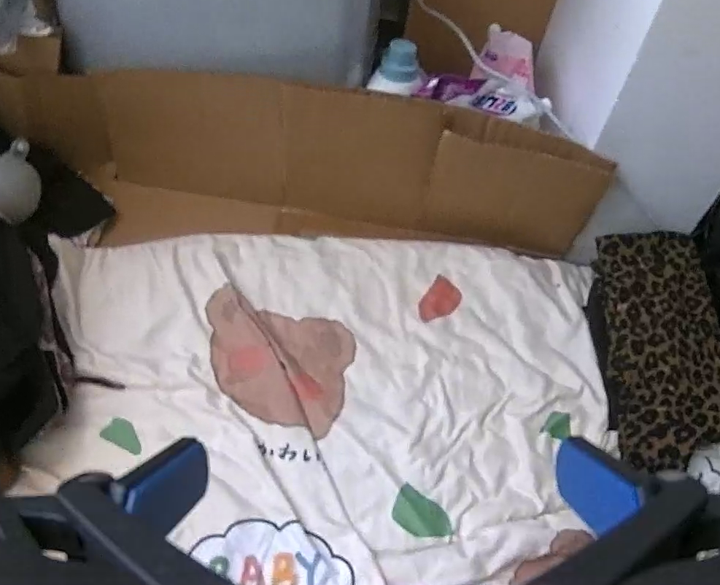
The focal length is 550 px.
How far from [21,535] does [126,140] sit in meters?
0.717

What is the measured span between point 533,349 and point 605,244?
0.570 ft

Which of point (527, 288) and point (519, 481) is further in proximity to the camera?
point (527, 288)

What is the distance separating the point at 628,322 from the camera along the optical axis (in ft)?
1.947

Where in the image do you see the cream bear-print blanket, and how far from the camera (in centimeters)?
(386, 327), 63.7 centimeters

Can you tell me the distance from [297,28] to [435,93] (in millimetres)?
184

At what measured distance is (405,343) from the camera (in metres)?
0.627

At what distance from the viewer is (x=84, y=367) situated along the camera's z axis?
0.549 meters

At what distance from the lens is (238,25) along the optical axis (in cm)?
57.7

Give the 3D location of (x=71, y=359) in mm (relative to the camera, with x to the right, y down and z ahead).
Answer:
(-320, 70, 542)

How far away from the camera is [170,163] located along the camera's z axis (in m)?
0.707

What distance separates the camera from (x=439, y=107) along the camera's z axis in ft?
1.953

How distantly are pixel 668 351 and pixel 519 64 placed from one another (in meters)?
0.429

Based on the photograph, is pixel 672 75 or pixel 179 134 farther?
pixel 179 134

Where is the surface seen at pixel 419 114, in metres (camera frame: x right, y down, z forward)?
(0.066, -0.203, 0.602)

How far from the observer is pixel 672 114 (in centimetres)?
54.3

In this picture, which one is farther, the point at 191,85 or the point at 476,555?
the point at 191,85

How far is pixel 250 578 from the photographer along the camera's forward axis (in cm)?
45.4
